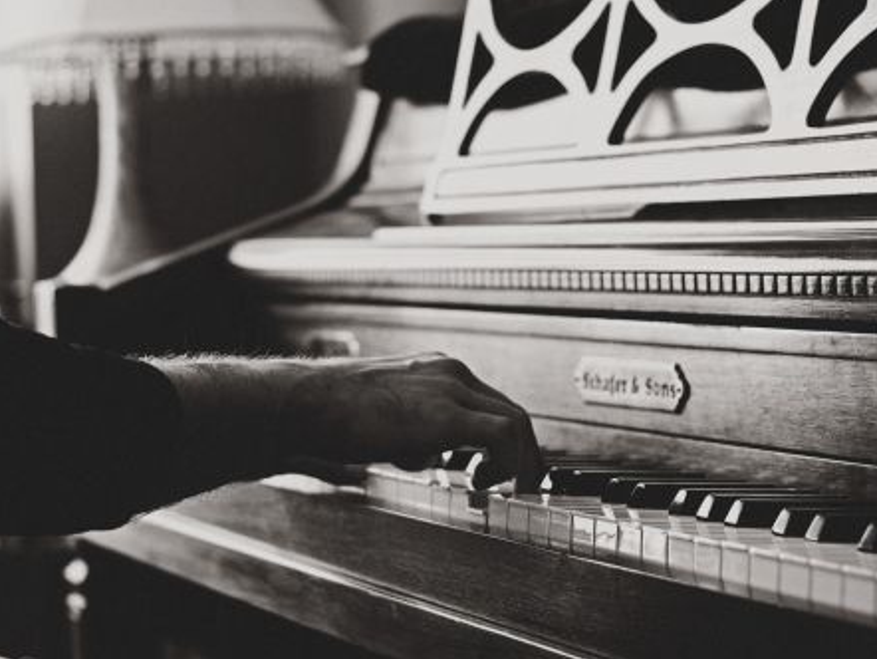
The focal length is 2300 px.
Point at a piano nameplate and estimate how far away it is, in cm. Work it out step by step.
Pixel: (631, 384)
Opposite edges: (572, 376), (689, 390)
Size in pixels = √((689 − 572)² + (390 − 376)²) = 118 px
True size ≈ 7.5 cm
Depth = focal length × true size / size in pixels = 2300 × 7.5 / 118 = 146.2 cm
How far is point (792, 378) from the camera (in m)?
1.356
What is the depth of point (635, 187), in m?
1.514
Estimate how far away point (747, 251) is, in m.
1.349
